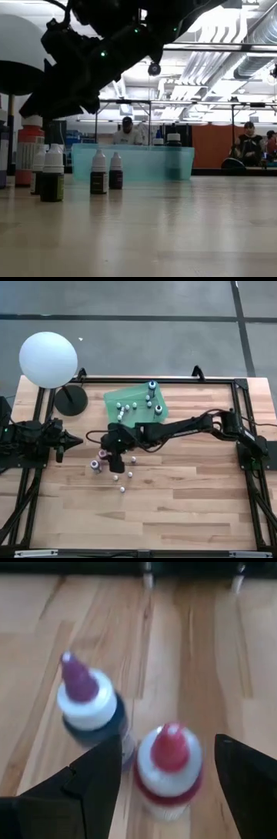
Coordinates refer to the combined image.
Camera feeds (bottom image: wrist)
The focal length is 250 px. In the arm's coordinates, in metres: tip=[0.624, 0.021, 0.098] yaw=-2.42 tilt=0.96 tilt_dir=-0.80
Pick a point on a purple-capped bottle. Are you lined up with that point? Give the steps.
Purple-capped bottle: pixel (89, 710)
Where the gripper would land if lowered vertically: (168, 796)
Gap right in the image ≈ -0.037 m
Gap up in the image ≈ 0.017 m
Image right, in the arm's axes = (cos(yaw), sin(yaw)) = (cos(-2.42), sin(-2.42)) = (-0.751, -0.661)
Image up, in the arm's axes = (-sin(yaw), cos(yaw)) = (0.661, -0.751)
Move = gap right × image right + gap up × image up = -0.037 × (-0.751, -0.661) + 0.017 × (0.661, -0.751) = (0.039, 0.012) m
Target = tip + move = (0.624, 0.021) + (0.039, 0.012) = (0.663, 0.033) m
Length of the move = √(0.039² + 0.012²) = 0.041 m
Lined up (within 0.02 m)? 0.041 ≥ 0.02, so no
